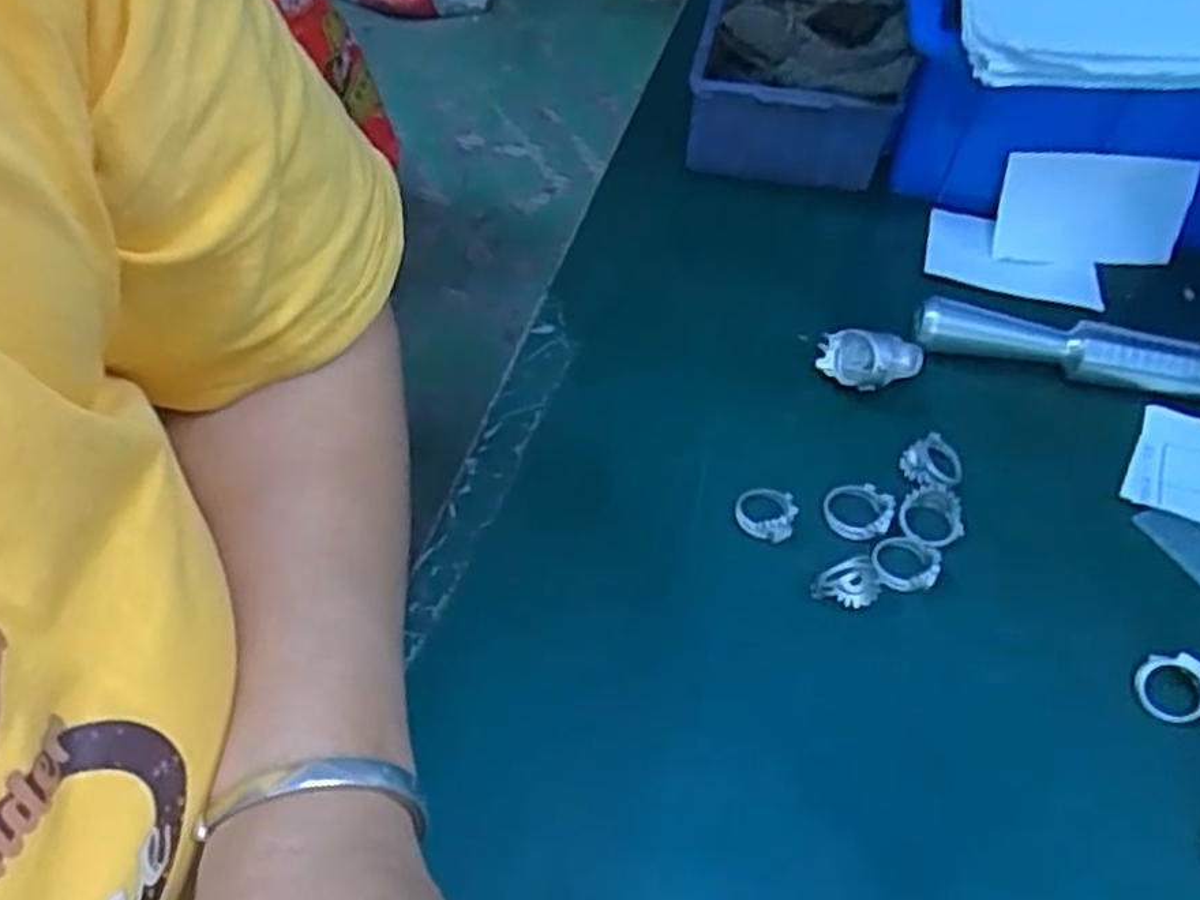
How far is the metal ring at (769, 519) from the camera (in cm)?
34.4
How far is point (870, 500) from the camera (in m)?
0.336
